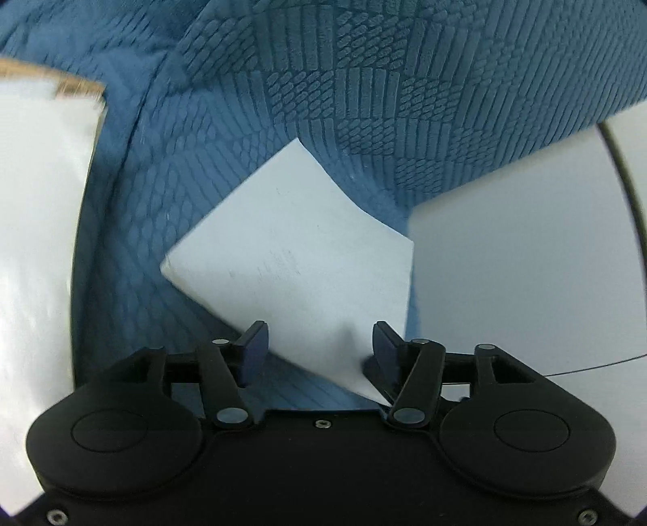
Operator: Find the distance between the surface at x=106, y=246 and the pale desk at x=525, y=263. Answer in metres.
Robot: 0.456 m
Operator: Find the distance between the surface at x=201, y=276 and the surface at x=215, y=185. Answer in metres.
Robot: 0.073 m
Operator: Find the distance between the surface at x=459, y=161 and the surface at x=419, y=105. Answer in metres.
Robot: 0.098 m
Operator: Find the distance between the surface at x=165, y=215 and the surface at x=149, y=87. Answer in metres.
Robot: 0.106 m
